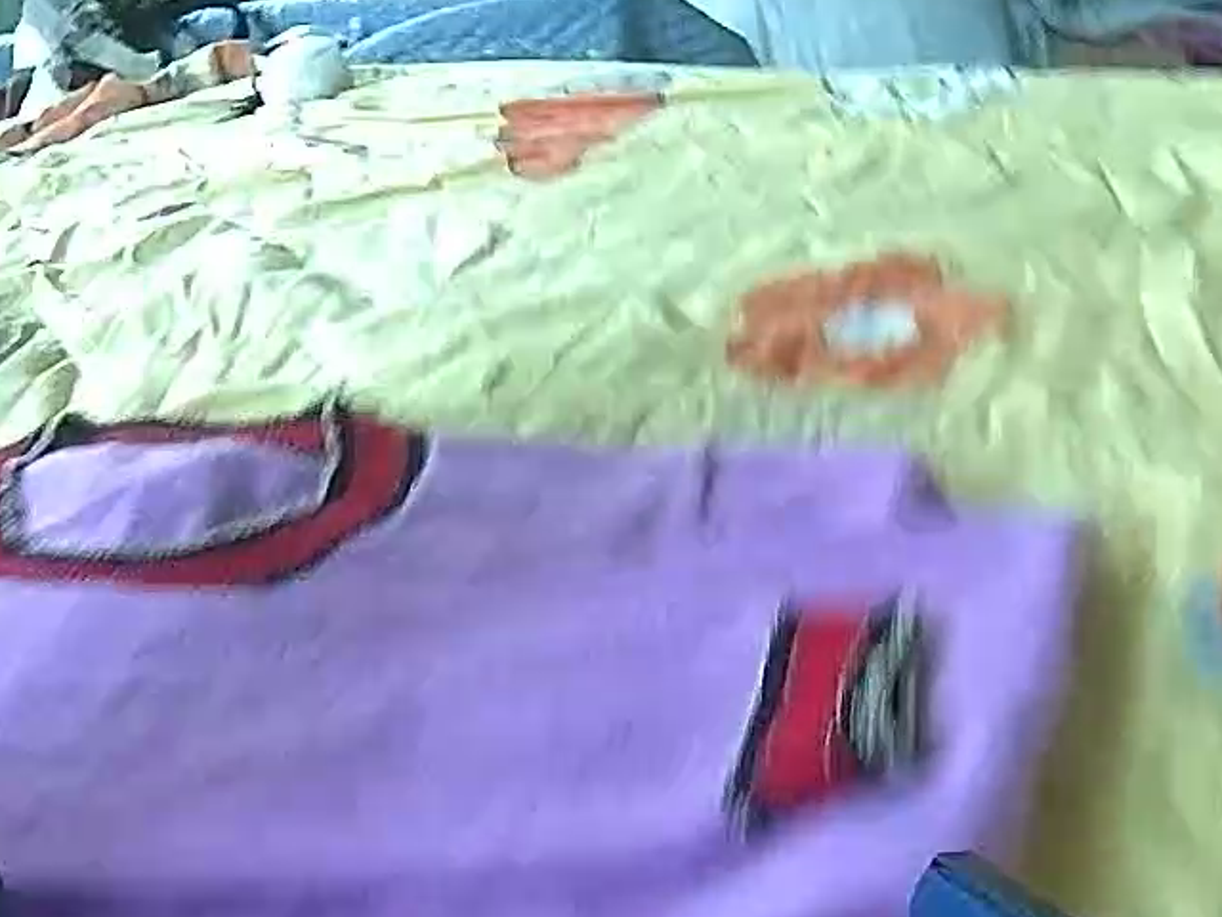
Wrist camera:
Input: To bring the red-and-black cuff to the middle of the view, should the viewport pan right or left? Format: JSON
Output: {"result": "right"}
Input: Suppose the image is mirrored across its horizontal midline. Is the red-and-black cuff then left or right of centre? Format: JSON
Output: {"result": "right"}
